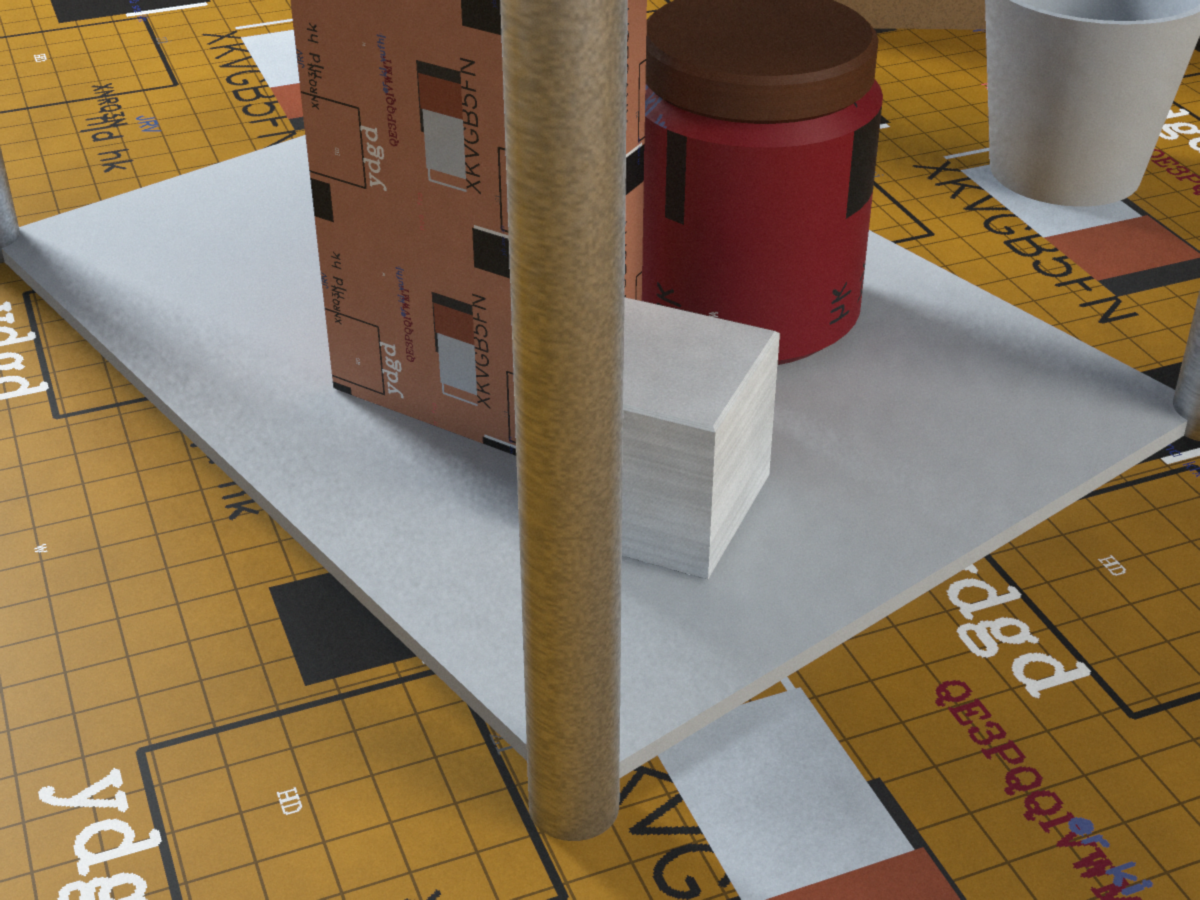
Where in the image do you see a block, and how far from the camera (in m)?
(692, 432), 0.439 m

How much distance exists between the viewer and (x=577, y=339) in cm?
31.8

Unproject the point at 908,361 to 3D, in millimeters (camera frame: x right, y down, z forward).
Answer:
(100, -29, 554)

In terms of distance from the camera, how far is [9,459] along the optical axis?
20.49 inches

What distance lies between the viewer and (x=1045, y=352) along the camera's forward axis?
55.8 centimetres

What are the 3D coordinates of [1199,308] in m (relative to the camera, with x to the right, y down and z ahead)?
(0.179, -0.042, 0.510)

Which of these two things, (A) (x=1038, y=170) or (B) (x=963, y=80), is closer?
(A) (x=1038, y=170)

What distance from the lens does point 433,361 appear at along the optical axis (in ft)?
1.67

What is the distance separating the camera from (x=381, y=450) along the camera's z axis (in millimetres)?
515

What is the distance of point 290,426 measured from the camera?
0.53 meters

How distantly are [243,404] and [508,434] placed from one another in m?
0.09

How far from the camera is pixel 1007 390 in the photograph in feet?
1.77

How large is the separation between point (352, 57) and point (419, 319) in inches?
3.14

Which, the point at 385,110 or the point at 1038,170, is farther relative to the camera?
the point at 1038,170

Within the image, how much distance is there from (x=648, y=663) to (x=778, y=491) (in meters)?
0.08

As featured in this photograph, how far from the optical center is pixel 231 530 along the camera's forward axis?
0.49m

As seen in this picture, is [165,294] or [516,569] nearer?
[516,569]

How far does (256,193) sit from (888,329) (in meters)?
0.24
